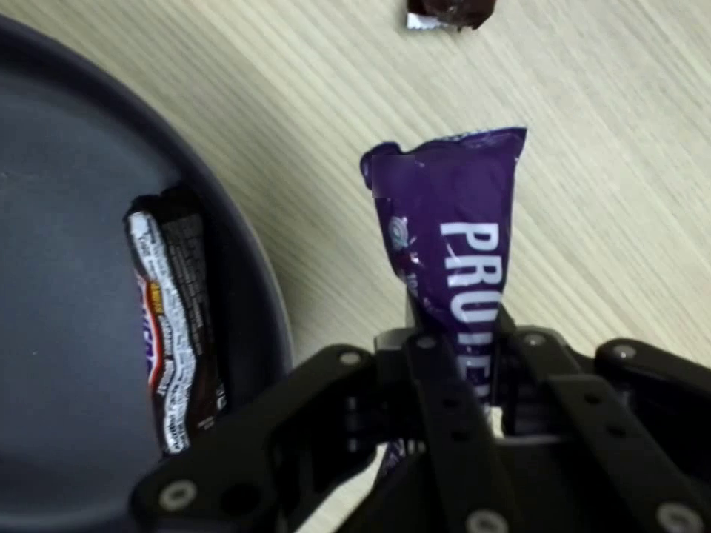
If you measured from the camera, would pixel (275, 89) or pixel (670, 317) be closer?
pixel (275, 89)
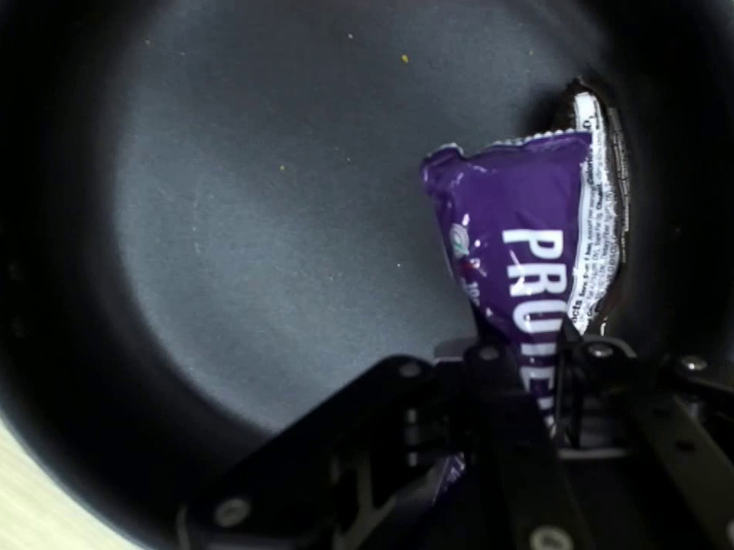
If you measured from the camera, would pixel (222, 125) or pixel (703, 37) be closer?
pixel (703, 37)
